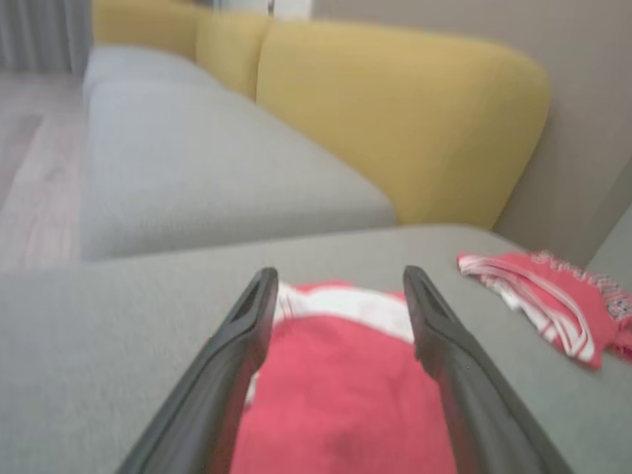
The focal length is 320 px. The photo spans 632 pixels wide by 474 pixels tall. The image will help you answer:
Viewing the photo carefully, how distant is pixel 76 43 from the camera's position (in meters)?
2.68

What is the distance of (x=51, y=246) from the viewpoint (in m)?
0.87

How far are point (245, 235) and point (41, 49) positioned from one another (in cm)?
323.8

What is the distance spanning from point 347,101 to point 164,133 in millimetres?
470

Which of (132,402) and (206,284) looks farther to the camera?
(206,284)

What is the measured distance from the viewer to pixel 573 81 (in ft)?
2.19

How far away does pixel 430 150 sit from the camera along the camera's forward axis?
2.189 feet

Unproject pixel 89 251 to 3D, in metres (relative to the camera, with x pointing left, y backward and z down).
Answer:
(0.324, -0.476, 0.022)

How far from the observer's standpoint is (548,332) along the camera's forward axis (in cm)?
30.8

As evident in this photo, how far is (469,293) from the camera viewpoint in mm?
359

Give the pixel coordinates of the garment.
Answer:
(339, 388)

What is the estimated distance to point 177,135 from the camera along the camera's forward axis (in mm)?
704

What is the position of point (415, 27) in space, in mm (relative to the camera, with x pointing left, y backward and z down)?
(-322, -1044, -683)

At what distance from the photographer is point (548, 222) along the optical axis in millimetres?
739

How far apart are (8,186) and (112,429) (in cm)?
129.8

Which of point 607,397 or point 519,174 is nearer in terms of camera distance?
point 607,397

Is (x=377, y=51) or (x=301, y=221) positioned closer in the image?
(x=301, y=221)

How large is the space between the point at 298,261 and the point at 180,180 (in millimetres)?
284
